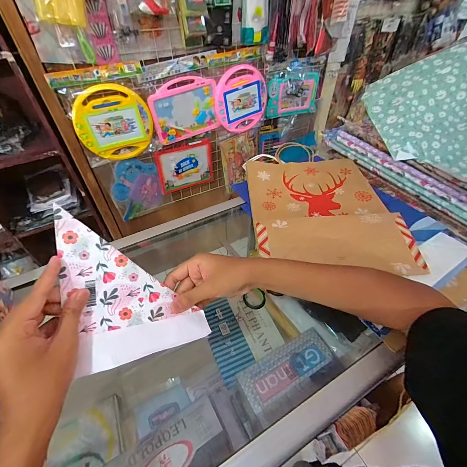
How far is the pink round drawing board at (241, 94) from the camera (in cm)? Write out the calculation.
Opposite edges: (241, 63), (241, 132)
Actual span: about 32.0 cm
Span in pixels = 132 - 63 = 69 px
Focal length: about 250 px
Distance = focal length * actual span / span in pixels = 250 * 32.0 / 69 = 115.9 cm
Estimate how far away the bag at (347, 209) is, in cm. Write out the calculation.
Opposite edges: (254, 232), (423, 256)
Actual span: about 34.5 cm
Span in pixels = sqrt((423 - 254)^2 + (256 - 232)^2) = 171 px
Distance = focal length * actual span / span in pixels = 250 * 34.5 / 171 = 50.4 cm
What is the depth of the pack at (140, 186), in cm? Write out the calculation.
Opposite edges: (132, 159), (132, 219)
Actual span: about 29.6 cm
Span in pixels = 219 - 159 = 60 px
Distance = focal length * actual span / span in pixels = 250 * 29.6 / 60 = 123.3 cm
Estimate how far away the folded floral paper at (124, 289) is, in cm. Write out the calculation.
Opposite edges: (54, 204), (85, 376)
Actual span: about 19.4 cm
Span in pixels = sqrt((85 - 54)^2 + (376 - 204)^2) = 175 px
Distance = focal length * actual span / span in pixels = 250 * 19.4 / 175 = 27.7 cm
